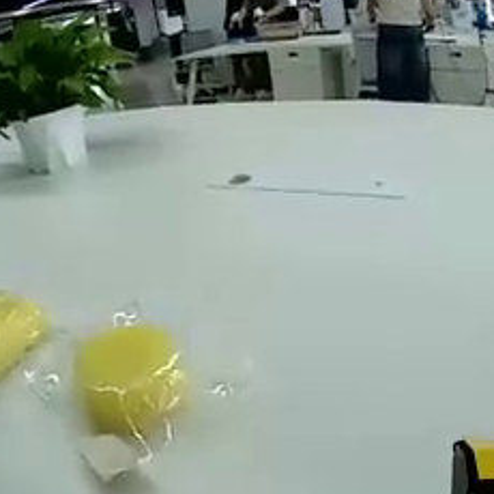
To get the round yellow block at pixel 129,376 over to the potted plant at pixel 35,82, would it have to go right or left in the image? left
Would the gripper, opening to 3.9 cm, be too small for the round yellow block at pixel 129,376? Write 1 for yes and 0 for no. 1
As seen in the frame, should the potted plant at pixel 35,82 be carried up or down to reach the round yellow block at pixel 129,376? down
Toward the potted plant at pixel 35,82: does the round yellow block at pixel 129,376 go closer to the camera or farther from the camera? farther
